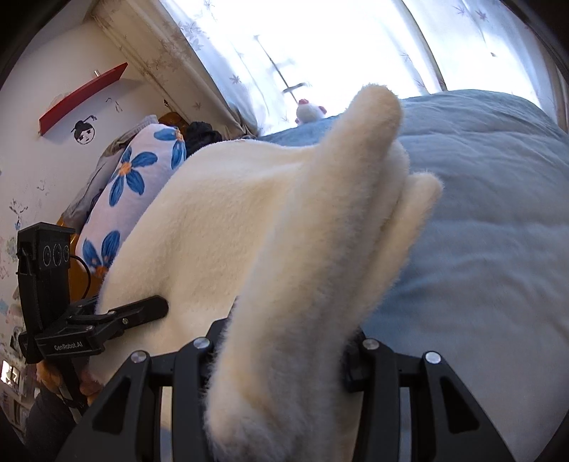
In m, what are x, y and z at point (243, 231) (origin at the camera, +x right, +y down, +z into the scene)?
(-0.030, -0.010, 0.150)

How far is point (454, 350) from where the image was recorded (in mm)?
193

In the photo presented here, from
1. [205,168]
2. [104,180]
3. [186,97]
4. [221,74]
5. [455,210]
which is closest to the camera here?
[205,168]

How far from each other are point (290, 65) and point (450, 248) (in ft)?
3.69

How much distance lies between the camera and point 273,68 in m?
0.89

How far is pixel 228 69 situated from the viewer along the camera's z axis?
87.3 cm

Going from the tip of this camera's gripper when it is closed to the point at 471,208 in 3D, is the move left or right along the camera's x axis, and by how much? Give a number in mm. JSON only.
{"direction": "right", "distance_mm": 345}

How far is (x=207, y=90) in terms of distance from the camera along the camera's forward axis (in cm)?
96.2

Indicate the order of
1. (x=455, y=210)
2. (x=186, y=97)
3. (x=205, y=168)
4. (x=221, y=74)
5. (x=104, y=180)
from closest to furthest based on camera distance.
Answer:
(x=205, y=168) < (x=455, y=210) < (x=104, y=180) < (x=221, y=74) < (x=186, y=97)

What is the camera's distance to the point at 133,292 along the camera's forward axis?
0.479 ft

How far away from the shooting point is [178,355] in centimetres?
6.8

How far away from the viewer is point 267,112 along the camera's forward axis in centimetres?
108.3

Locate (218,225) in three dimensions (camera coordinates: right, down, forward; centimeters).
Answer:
(-5.0, -1.4, 15.8)

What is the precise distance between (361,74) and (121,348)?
1.17 metres

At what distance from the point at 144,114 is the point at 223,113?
665 mm

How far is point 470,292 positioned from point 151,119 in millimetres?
1150

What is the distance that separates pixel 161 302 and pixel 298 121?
118.6 cm

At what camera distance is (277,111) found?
3.522ft

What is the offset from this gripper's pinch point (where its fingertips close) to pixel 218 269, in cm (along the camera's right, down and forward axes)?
(-4.7, -1.9, 1.5)

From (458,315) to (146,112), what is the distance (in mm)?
1849

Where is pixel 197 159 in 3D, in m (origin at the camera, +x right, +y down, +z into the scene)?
(-0.102, -0.099, 0.225)

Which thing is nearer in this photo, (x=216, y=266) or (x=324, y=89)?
(x=216, y=266)

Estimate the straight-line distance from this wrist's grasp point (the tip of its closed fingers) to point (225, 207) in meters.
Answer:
0.09

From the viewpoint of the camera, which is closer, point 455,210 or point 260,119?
point 455,210

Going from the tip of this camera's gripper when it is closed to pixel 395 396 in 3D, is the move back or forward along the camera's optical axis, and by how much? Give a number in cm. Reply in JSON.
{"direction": "back", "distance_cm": 8.0}

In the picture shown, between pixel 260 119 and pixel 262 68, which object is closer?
pixel 262 68

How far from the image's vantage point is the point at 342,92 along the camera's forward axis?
34.18 inches
